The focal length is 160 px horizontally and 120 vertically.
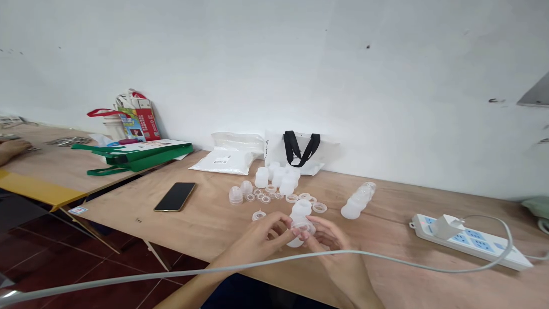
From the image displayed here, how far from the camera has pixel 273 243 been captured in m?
0.239

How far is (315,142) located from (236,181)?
36.2 centimetres

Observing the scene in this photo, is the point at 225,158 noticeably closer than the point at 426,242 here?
No

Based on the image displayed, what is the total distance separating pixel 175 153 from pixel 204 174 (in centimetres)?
25.2

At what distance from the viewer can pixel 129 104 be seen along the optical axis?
2.431 feet

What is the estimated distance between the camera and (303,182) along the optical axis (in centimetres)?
68.3

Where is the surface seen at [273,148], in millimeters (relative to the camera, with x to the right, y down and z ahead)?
(-5, -29, 621)

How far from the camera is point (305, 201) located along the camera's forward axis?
41.0 centimetres

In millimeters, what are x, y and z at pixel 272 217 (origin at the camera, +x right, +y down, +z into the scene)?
(-4, 149, 273)

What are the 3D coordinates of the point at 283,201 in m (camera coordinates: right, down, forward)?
(0.028, 0.212, 0.535)

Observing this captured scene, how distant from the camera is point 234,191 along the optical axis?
485 millimetres

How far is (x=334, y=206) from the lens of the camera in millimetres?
543

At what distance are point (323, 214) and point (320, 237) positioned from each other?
22.1 centimetres

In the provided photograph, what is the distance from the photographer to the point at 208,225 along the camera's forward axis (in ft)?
1.347

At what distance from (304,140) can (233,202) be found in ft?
1.243

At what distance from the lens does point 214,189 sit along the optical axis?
570 millimetres

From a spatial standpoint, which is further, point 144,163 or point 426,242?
point 144,163

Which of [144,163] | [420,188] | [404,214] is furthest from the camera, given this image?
[420,188]

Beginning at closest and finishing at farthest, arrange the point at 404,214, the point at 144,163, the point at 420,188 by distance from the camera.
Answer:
the point at 404,214
the point at 144,163
the point at 420,188

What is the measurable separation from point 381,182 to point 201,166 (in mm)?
829

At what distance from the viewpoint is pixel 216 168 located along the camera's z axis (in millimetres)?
665

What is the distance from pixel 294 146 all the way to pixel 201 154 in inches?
22.08
